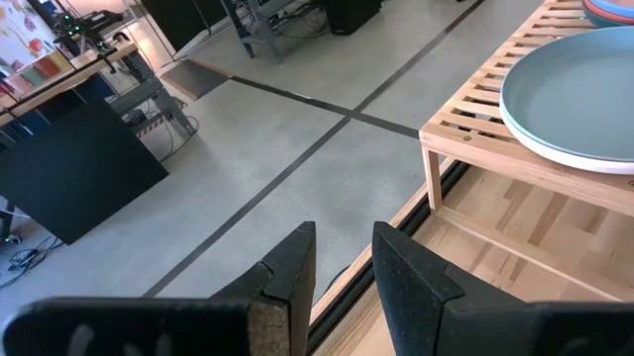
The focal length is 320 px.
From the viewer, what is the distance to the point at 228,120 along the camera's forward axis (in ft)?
9.649

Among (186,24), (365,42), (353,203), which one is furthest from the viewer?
(186,24)

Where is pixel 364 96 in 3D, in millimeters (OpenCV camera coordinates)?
(346, -653, 2470)

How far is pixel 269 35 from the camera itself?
11.143 feet

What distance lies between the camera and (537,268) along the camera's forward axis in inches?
15.51

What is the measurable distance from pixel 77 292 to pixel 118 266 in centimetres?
27.5

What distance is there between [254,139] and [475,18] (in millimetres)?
2205

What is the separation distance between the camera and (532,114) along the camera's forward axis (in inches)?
12.85

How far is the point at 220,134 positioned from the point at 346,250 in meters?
1.756

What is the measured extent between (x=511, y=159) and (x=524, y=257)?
165mm

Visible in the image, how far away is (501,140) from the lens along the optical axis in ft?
1.123

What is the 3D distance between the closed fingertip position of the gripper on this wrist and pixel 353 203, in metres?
1.642

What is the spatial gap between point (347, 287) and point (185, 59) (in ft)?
16.947

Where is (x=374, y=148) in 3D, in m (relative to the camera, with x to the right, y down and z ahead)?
(0.347, -0.200, 1.997)

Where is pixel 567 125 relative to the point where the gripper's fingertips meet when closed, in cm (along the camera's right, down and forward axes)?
(23.0, -7.3, 19.8)

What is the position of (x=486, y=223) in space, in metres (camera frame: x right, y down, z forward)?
(0.239, 0.061, 0.455)

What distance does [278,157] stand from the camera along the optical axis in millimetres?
2269

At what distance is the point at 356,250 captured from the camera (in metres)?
1.522

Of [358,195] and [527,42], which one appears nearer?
[527,42]

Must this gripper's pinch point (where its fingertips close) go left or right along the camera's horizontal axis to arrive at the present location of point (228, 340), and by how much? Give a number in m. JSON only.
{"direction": "left", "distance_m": 0.020}

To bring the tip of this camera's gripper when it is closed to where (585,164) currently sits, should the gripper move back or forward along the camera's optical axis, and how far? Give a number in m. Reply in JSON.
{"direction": "forward", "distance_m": 0.157}

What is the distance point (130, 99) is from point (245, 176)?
1287 millimetres

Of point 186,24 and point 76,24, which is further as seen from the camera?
point 186,24

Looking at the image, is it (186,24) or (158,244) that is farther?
(186,24)

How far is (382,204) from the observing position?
5.471ft

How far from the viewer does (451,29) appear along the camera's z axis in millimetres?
2791

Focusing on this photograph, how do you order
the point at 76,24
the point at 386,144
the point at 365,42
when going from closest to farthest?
the point at 386,144
the point at 76,24
the point at 365,42
